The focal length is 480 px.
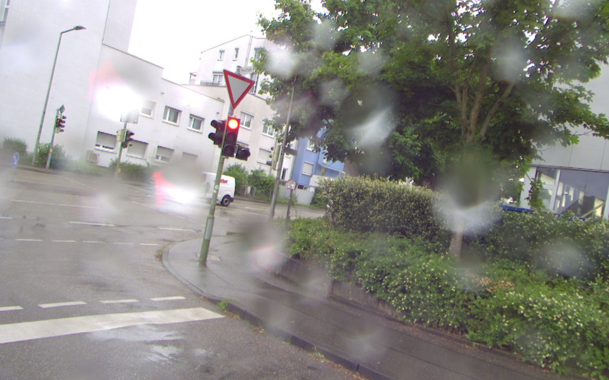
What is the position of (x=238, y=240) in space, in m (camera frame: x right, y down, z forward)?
(-2.21, 1.66, 16.13)

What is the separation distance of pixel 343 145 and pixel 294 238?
215 inches

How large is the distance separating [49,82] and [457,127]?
3101cm

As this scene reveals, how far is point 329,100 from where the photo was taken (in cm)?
1518

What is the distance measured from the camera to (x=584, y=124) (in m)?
6.94

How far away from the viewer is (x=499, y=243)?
8.03 metres

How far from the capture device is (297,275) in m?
8.96

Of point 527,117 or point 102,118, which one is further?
point 102,118

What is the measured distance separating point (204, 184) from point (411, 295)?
2421 centimetres

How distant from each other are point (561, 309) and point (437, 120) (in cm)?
525

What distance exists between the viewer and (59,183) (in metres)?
24.7

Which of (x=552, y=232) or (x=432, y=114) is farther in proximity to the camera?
(x=432, y=114)

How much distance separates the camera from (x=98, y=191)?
23666 mm

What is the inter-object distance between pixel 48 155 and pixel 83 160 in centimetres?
476

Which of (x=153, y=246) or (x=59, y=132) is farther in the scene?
(x=59, y=132)

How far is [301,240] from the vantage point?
9327 mm

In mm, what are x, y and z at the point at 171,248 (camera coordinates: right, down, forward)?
(-3134, 1350, 11373)

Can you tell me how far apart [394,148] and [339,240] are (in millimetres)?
7526

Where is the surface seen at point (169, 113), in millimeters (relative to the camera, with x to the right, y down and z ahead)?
(-11315, -6173, 40983)

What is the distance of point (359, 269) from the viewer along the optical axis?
7858mm

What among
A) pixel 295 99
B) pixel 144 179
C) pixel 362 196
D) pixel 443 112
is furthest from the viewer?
pixel 144 179

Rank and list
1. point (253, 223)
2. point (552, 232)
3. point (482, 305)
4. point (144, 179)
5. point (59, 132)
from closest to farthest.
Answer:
1. point (482, 305)
2. point (552, 232)
3. point (253, 223)
4. point (59, 132)
5. point (144, 179)

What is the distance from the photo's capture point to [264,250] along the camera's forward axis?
10474mm
